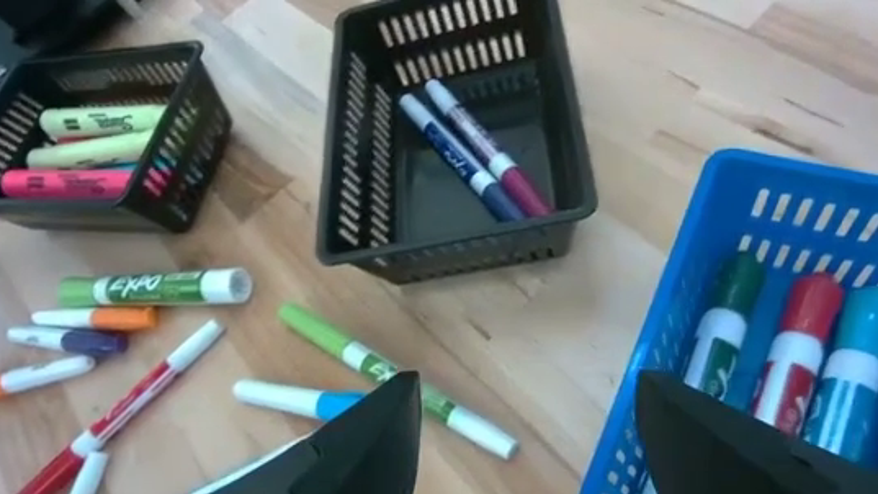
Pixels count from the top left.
Input: To drag the orange marker at (107, 318) away from the centre of the photo, which way should it be pulled, right or left?
Output: left
Input: Someone sees this photo directly on a screen. Which half, left or right, should they look at to find the cap at (815, 295)?
Output: right
Input: Suppose the orange marker at (107, 318) gets bumped leftward in the photo. Does that move it toward the centre?
Output: no
Input: Cutting a taut straight cable from the camera to each object, which object, the cap at (815, 295) or the orange marker at (107, 318), gets the longer cable?
Output: the orange marker
Input: Turned a quarter turn counterclockwise, would the cap at (815, 295) sit above the blue-capped white marker at (314, 403) in the picture?
Output: yes
Input: To close up the packing gap between the gripper and the blue-capped white marker at (314, 403), which direction should the blue-capped white marker at (314, 403) be pushed, as seen from the camera, right or left?
Output: right
